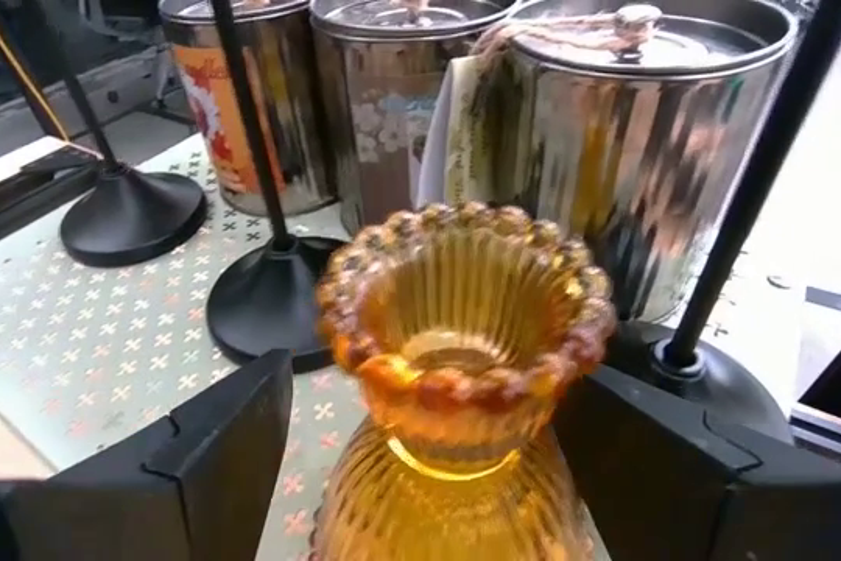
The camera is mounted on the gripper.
Q1. How much should the claw move across and up or down to aim at the silver tin @ column 271, row 24? Report lengths in inches. Number only. Positive means right and up.
A1. (-2.2, 3.2)

Q2. How far in front of the tool tip does the silver tin @ column 271, row 24 sit along the gripper's pointing direction, ignoring sideways offset? Report lengths in inches. Number only.
A2. 4.6

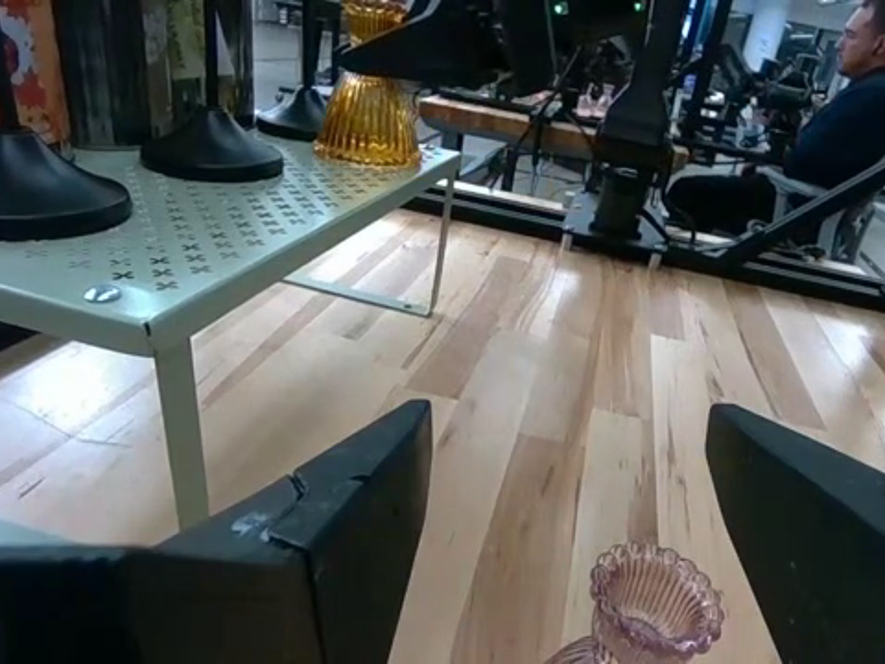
Q3. How much should the claw move across and up or down to aim at the black holder @ column 11, row 194? Report lengths in inches. Number only. Count right and up as positive.
A3. (-8.0, 1.2)

Q4. How far in front of the tool tip does the black holder @ column 11, row 194 sit along the gripper's pointing direction, ignoring sideways offset? Report lengths in inches. Number only.
A4. 5.1

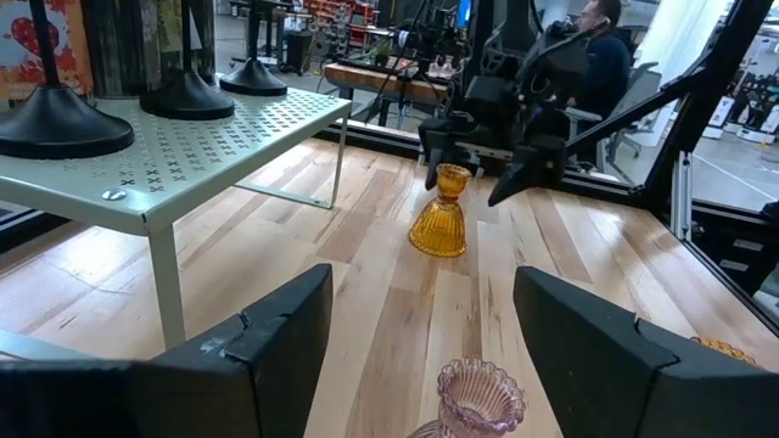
Q5. How much should the claw move across and up or down to aim at the black candle stick holder @ column 250, row 80? Report lengths in inches. Number only. Count right and up as positive.
A5. (-6.4, 2.2)

Q6. How far in front of the tool tip does the black candle stick holder @ column 250, row 80 sit along the gripper's pointing direction, ignoring sideways offset? Report lengths in inches. Number only.
A6. 13.6

